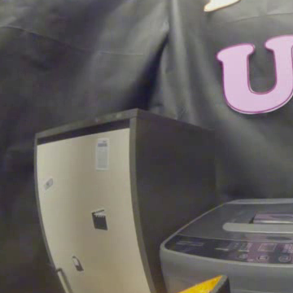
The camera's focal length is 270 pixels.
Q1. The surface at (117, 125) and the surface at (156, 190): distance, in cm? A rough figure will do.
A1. 14

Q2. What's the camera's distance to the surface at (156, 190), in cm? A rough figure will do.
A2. 45

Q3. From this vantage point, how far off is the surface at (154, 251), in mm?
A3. 414

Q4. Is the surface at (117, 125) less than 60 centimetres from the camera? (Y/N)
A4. Y

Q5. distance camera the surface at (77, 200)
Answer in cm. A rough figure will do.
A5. 51

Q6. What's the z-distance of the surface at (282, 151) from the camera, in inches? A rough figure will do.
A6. 28

